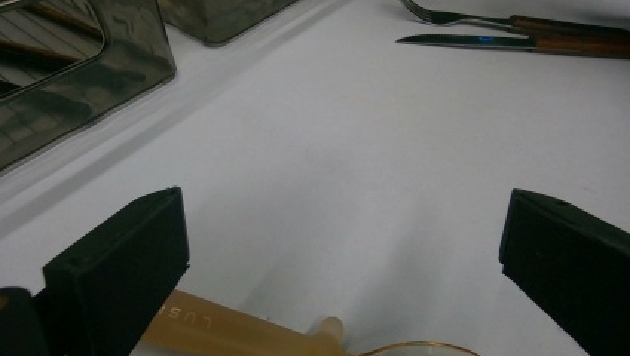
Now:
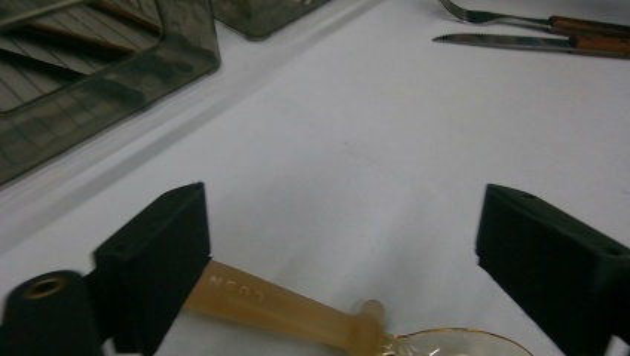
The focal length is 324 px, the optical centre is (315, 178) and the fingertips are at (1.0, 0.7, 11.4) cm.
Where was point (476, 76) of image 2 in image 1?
[440, 77]
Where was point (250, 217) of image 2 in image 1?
[204, 234]
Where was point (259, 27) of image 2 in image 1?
[217, 32]
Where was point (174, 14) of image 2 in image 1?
[119, 19]
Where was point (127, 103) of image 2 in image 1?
[71, 116]
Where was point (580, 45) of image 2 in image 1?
[539, 44]
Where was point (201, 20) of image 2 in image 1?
[150, 25]
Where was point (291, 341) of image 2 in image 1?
out of view
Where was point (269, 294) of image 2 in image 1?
[218, 318]
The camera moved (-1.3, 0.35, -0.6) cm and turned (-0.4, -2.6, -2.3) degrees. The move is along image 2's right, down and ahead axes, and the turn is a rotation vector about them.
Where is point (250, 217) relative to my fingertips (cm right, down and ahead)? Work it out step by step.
Match in image 1: (204, 234)
Lens distortion: small
Without the rotation = (204, 234) rotated by (0.4, 2.6, 2.3) degrees = (218, 227)
Parallax in x = 218 - 250 = -32 px
Pixels from centre = 218 - 315 = -97 px
Depth = (focal length * move right - pixels from centre * move ahead) / parallax = (324 * (-1.3) - (-97) * (-0.6)) / (-32) = (-421.2 - 58.2) / (-32) = -479.4 / (-32) = 15.0 cm
Right of the camera = (x - centre x) * depth / focal length = (250 - 315) * 15.0 / 324 = -3.0 cm
Down from the camera = (y - centre y) * depth / focal length = (217 - 178) * 15.0 / 324 = 1.8 cm
Offset = (right, down, depth) - fingertips = (-3.0, 1.8, 15.0) - (1.0, 0.7, 11.4) = (-4.0, 1.1, 3.6) cm
Between the fingers? no
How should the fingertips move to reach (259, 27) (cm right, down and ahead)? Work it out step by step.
Match in image 1: (217, 32)
Lens distortion: small
Without the rotation = (217, 32) rotated by (0.4, 2.6, 2.3) degrees = (238, 28)
Parallax in x = 238 - 259 = -21 px
Pixels from centre = 238 - 315 = -77 px
Depth = (focal length * move right - pixels from centre * move ahead) / parallax = (324 * (-1.3) - (-77) * (-0.6)) / (-21) = (-421.2 - 46.2) / (-21) = -467.4 / (-21) = 22.3 cm
Right of the camera = (x - centre x) * depth / focal length = (259 - 315) * 22.3 / 324 = -3.9 cm
Down from the camera = (y - centre y) * depth / focal length = (27 - 178) * 22.3 / 324 = -10.4 cm
Offset = (right, down, depth) - fingertips = (-3.9, -10.4, 22.3) - (1.0, 0.7, 11.4) = (-4.9, -11.1, 10.9) cm
Between the fingers? no
